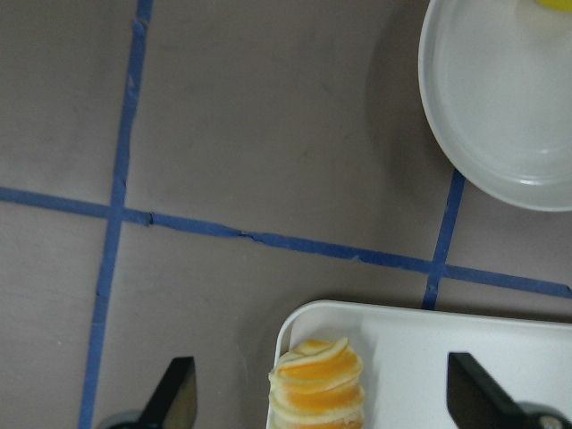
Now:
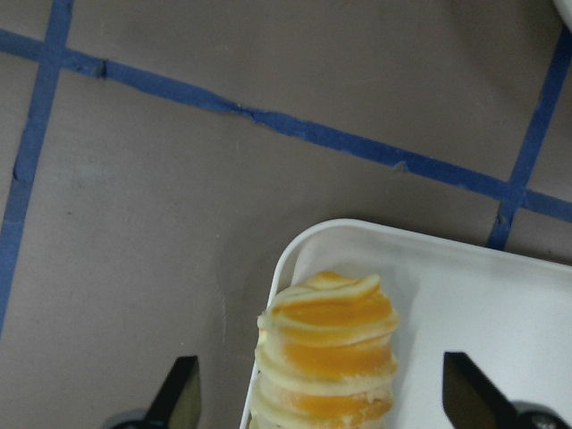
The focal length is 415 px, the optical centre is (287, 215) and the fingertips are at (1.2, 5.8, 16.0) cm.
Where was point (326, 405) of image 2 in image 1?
out of view
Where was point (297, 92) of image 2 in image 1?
[280, 219]
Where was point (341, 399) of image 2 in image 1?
[326, 424]
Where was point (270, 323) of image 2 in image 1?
[276, 379]
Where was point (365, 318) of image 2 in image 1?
[338, 370]
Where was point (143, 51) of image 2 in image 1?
[175, 205]
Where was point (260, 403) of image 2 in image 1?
out of view
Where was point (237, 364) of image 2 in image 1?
[258, 403]
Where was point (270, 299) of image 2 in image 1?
[275, 360]
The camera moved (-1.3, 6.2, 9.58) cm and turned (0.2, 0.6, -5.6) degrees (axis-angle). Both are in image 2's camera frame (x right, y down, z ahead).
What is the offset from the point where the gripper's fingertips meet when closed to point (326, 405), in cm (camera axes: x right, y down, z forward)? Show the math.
In image 1: out of view, so can't triangulate
Depth: about 17.0 cm
Right of the camera = (x - centre x) * depth / focal length = (326 - 287) * 17.0 / 415 = 1.6 cm
Down from the camera = (y - centre y) * depth / focal length = (405 - 215) * 17.0 / 415 = 7.8 cm
From the fingertips = (right, down, depth) - fingertips = (1.6, 7.8, 17.0) - (1.2, 5.8, 16.0) = (0.4, 2.0, 1.0) cm
Would closing now pinch that exact spot? no
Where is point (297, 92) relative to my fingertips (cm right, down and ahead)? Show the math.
In image 1: (280, 219)
Lens distortion: small
With the camera's turn undone = (280, 219) rotated by (-0.2, -0.6, 5.6) degrees = (275, 220)
Shift in y = 220 - 92 = 128 px
Pixels from centre = 220 - 215 = 5 px
Depth = (focal length * move down - pixels from centre * move ahead) / shift = (415 * 6.2 - 5 * 9.58) / 128 = (2573 - 47.9) / 128 = 2525.1 / 128 = 19.7 cm
Right of the camera = (x - centre x) * depth / focal length = (297 - 287) * 19.7 / 415 = 0.5 cm
Down from the camera = (y - centre y) * depth / focal length = (92 - 215) * 19.7 / 415 = -5.8 cm
From the fingertips = (right, down, depth) - fingertips = (0.5, -5.8, 19.7) - (1.2, 5.8, 16.0) = (-0.7, -11.6, 3.7) cm
Would closing now pinch that exact spot? no
